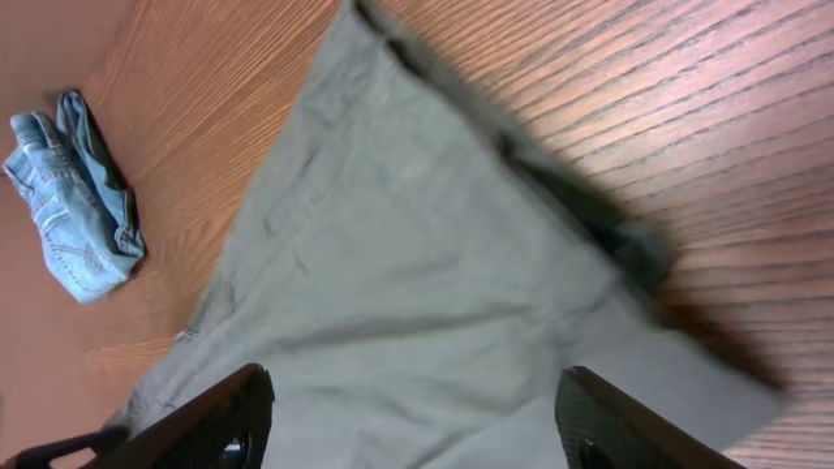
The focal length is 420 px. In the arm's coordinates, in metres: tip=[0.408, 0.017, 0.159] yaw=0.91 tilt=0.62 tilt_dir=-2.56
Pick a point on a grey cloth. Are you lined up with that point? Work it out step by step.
Grey cloth: at (418, 285)
Spot straight below the gripper: (587, 238)
Gap right in the image ~ -0.110 m
Gap up in the image ~ -0.053 m
Image right, in the arm's axes = (cos(yaw), sin(yaw)) = (cos(0.91), sin(0.91)) = (0.614, 0.790)
Image up, in the arm's axes = (-sin(yaw), cos(yaw)) = (-0.790, 0.614)
Move = gap right * image right + gap up * image up = -0.110 * (0.614, 0.790) + (-0.053) * (-0.790, 0.614) = (-0.026, -0.119) m
New position = tip + move = (0.408, 0.017) + (-0.026, -0.119) = (0.382, -0.102) m
Distance to move = sqrt((-0.026)**2 + (-0.119)**2) = 0.122 m
Lined up (within 0.02 m)? 0.122 >= 0.02, so no
